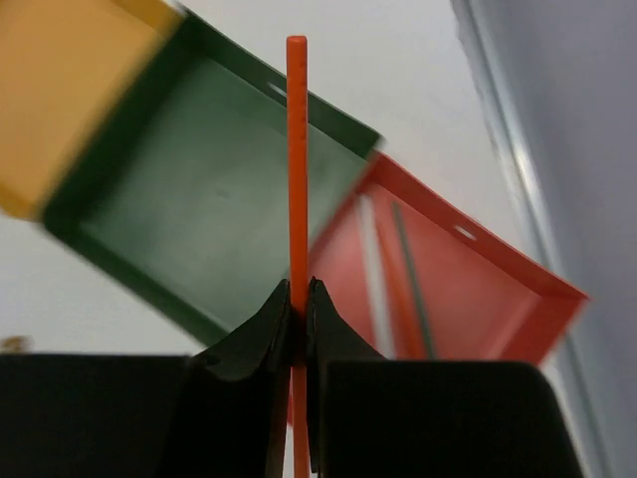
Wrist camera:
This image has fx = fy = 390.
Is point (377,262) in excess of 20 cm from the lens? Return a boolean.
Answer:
true
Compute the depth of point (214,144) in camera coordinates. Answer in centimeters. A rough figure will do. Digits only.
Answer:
35
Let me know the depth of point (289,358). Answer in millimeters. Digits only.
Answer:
115
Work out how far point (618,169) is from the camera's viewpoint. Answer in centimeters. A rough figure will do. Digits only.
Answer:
29
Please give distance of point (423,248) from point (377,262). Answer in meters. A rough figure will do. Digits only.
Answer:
0.04
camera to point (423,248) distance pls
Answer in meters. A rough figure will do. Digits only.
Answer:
0.34
